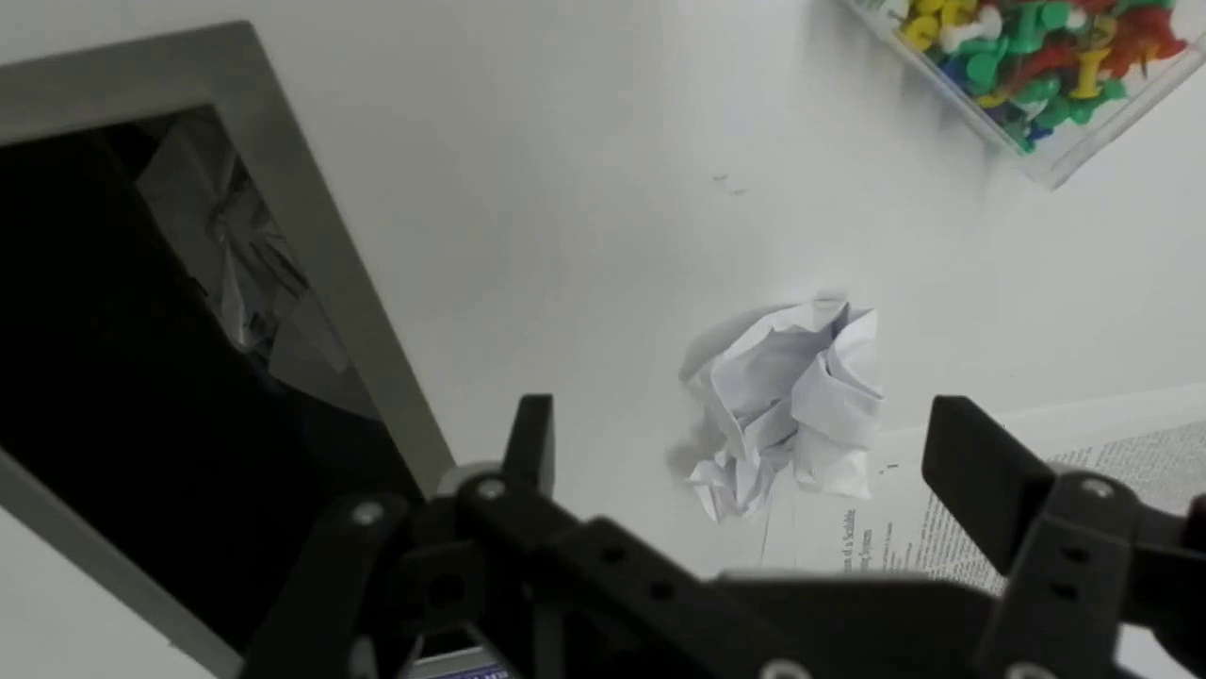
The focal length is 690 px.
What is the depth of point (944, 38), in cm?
18.9
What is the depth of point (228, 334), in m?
0.239
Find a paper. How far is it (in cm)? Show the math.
Position in the image: (789, 394)
Opposite edges: (706, 411), (881, 399)
Size in pixels = √((881 − 706)² + (411 − 399)²) = 175 px
True size ≈ 6.9 cm
Distance = focal length × true size ÷ size in pixels = 690 × 6.9 ÷ 175 = 27.2 cm
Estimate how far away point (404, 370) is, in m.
0.240
